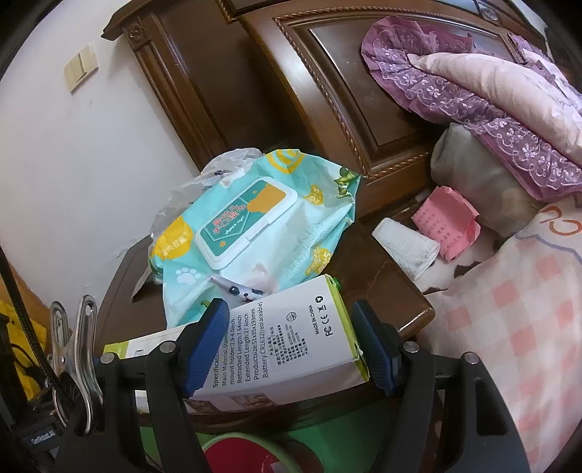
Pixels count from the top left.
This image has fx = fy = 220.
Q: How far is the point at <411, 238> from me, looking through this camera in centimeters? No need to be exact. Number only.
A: 22
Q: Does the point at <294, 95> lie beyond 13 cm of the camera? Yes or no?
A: Yes
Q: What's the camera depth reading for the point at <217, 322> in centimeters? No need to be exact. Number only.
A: 9
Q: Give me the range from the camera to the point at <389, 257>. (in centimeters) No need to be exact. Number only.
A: 16
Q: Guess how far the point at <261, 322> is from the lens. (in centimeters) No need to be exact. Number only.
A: 10
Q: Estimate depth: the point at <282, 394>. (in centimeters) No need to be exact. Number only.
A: 8
